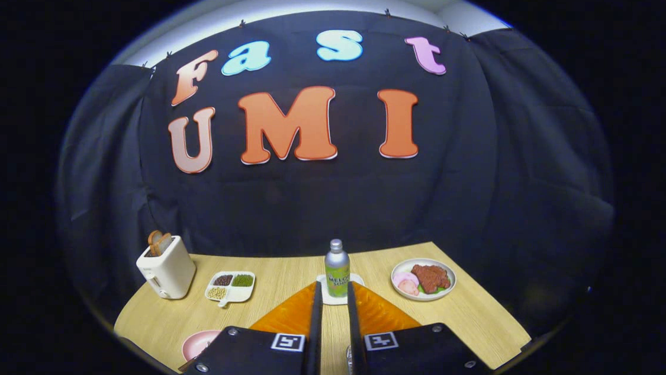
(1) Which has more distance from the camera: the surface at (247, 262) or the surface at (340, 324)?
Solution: surface at (247, 262)
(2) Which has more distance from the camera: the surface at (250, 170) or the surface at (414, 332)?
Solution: surface at (250, 170)
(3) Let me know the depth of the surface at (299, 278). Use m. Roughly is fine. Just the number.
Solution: 0.55
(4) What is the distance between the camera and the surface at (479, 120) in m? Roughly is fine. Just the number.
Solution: 0.62
